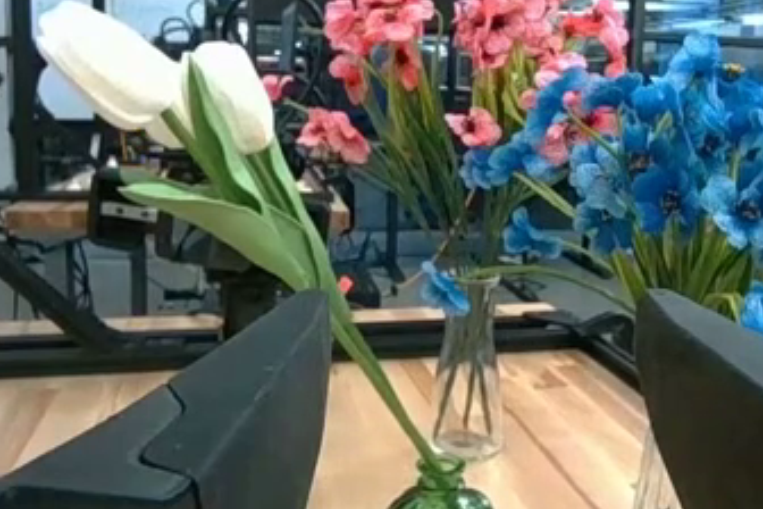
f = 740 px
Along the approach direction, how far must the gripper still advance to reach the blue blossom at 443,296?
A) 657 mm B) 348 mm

B)

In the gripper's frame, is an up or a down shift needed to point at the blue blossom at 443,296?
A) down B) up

A)

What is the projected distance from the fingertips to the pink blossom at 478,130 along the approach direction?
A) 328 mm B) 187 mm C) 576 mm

A)

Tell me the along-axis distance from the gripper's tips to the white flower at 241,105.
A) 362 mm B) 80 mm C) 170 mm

C)

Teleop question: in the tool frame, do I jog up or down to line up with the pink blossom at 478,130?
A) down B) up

A)

